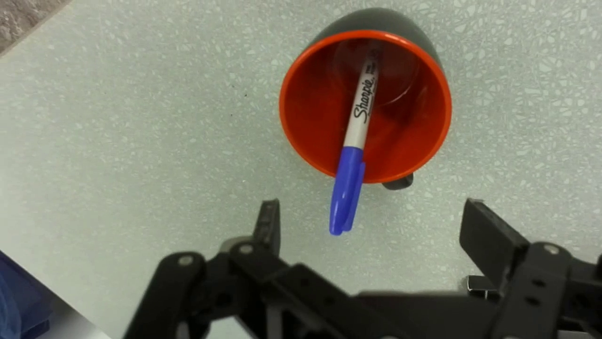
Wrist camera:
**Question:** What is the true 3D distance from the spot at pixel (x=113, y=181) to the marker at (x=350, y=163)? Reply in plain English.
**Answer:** The real-world distance between the spot at pixel (x=113, y=181) and the marker at (x=350, y=163) is approximately 32.7 cm.

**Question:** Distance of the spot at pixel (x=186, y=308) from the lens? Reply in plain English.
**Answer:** The scene depth at the spot at pixel (x=186, y=308) is 9.0 cm.

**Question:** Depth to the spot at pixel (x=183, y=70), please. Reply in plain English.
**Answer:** In camera coordinates, the spot at pixel (x=183, y=70) has a depth of 29.1 cm.

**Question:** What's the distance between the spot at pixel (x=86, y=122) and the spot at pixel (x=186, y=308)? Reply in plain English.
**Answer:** distance from the spot at pixel (x=86, y=122) to the spot at pixel (x=186, y=308) is roughly 34.1 cm

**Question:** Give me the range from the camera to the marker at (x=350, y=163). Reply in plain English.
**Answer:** The marker at (x=350, y=163) lies at roughly 19.6 cm from the camera.

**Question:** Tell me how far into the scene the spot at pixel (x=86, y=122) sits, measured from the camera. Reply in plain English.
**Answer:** Relative to the camera, the spot at pixel (x=86, y=122) sits at a depth of 35.7 cm.

